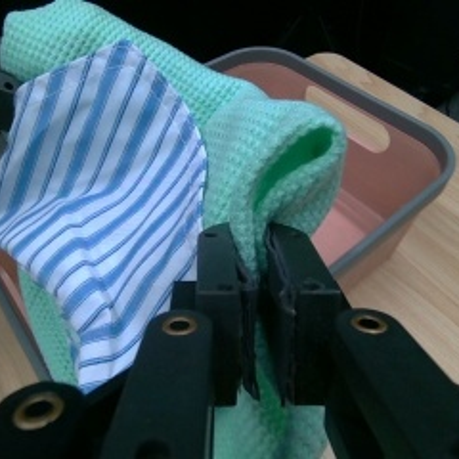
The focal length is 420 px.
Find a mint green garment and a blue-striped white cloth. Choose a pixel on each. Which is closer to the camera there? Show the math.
Mint green garment: pixel (274, 138), depth: about 9.8 cm
Blue-striped white cloth: pixel (88, 205), depth: about 14.6 cm
Depths: 9.8 < 14.6
Closer: mint green garment
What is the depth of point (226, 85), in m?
0.14
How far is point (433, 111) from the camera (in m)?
0.43
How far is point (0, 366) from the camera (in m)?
0.27
